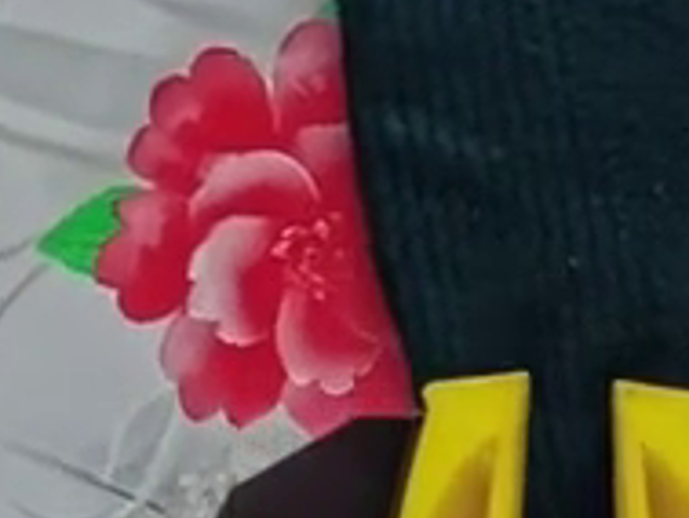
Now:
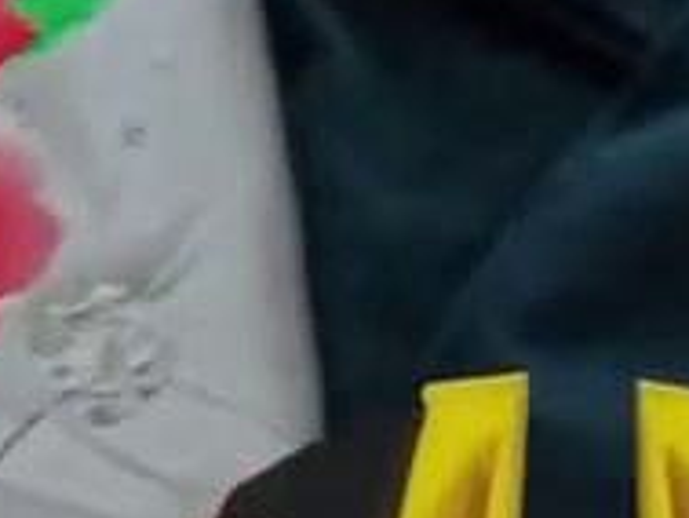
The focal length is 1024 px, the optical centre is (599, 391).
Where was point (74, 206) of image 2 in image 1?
out of view
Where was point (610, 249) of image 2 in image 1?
out of view
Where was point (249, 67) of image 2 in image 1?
out of view
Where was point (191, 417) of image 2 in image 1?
out of view
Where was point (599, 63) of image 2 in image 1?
out of view
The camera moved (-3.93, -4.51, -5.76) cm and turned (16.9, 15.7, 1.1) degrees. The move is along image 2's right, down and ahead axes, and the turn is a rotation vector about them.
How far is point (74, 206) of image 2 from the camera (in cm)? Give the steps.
Match in image 1: out of view, so can't triangulate
Depth ≈ 23.7 cm
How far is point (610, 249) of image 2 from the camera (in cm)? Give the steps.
Match in image 1: out of view, so can't triangulate
Depth ≈ 27.1 cm
